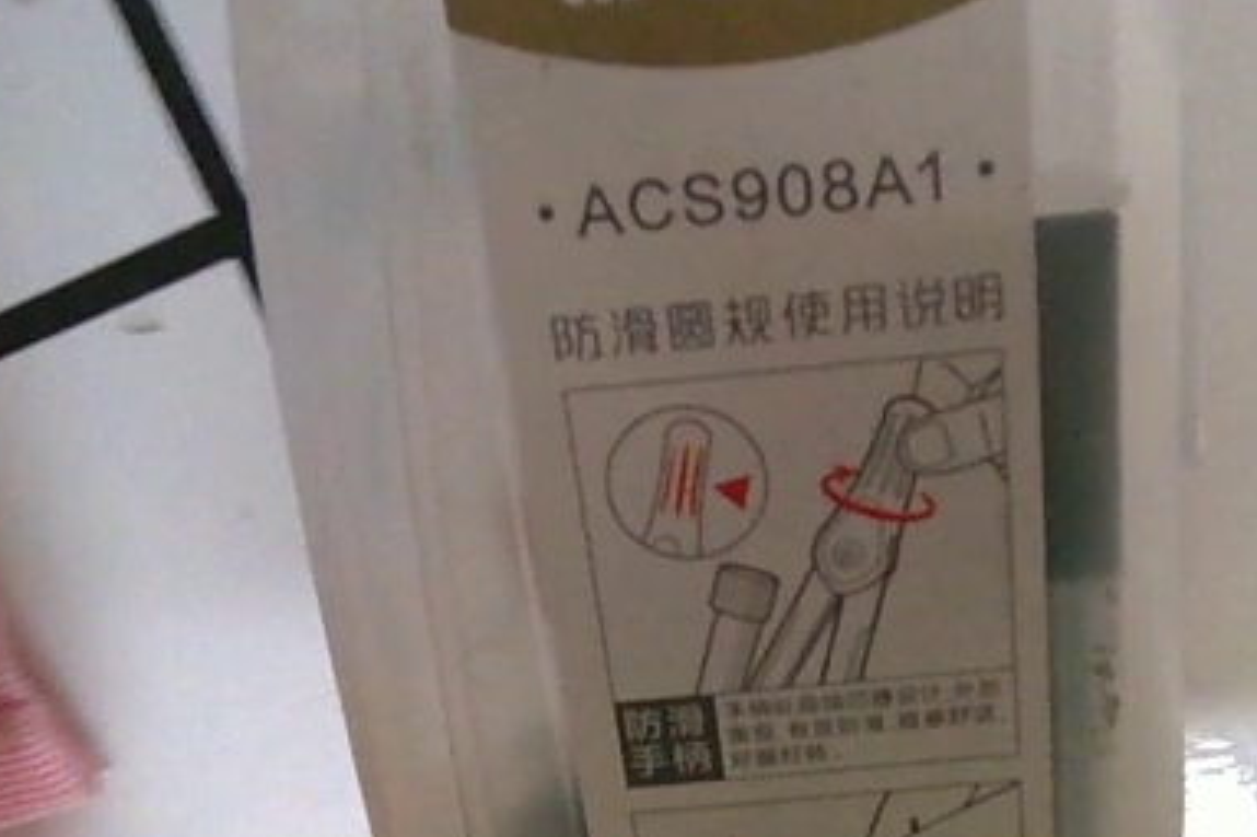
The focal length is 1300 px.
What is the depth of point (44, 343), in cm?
11.8
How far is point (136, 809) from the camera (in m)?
0.133
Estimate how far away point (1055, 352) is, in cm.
6.3
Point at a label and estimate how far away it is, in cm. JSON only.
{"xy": [743, 77], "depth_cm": 5.9}
